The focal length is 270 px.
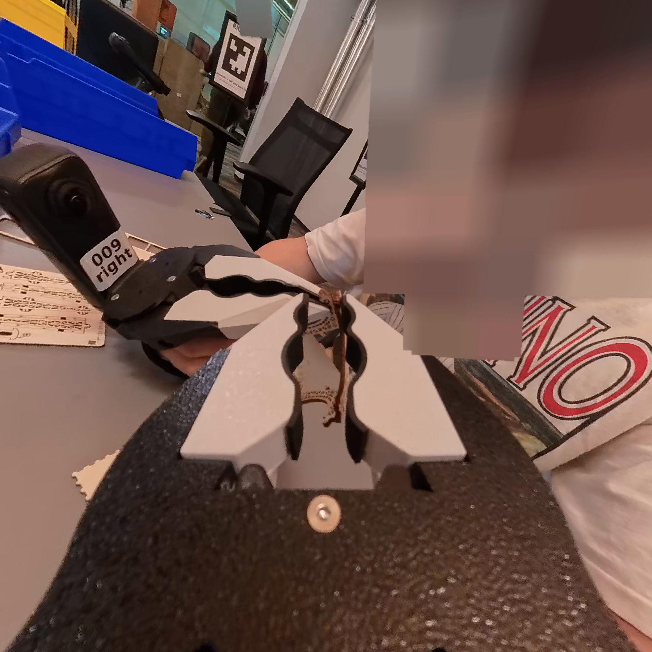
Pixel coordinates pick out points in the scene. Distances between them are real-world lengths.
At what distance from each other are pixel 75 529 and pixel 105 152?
0.633m

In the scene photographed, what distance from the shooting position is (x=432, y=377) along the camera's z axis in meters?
0.086

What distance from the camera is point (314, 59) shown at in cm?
323.2

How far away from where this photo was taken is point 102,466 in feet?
0.557

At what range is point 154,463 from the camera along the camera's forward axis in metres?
0.062

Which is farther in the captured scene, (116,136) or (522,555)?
(116,136)

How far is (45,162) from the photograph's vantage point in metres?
0.140

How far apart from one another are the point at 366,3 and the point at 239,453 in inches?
176.14

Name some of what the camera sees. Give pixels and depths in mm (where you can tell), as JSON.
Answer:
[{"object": "chair", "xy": [292, 159], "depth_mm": 1273}, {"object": "arch", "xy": [314, 391]}, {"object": "grey table", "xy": [70, 388], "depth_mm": 194}]

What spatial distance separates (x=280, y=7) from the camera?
390.1 centimetres

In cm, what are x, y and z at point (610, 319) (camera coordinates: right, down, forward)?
(26.3, -0.6, 25.3)

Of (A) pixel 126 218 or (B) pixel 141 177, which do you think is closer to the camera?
(A) pixel 126 218

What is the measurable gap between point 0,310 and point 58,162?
0.142 m

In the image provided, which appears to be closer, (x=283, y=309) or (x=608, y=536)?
(x=283, y=309)

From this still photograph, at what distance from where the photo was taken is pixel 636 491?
216 millimetres

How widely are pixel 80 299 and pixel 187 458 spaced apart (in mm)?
272

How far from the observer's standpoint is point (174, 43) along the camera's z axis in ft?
12.408

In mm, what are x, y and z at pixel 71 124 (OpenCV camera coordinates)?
(-428, -338, 459)
